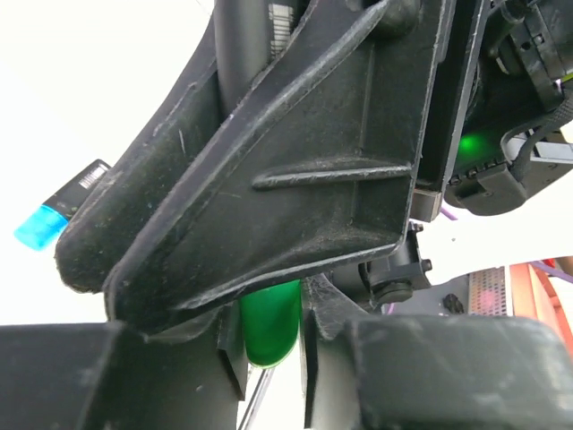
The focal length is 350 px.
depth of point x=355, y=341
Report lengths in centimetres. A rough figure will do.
3cm

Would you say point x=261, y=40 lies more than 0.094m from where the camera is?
nope

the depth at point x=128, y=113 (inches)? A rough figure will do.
15in

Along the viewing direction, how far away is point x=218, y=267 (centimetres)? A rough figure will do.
7cm

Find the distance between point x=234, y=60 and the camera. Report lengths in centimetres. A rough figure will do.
7cm

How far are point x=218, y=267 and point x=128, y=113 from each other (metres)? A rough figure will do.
0.38m

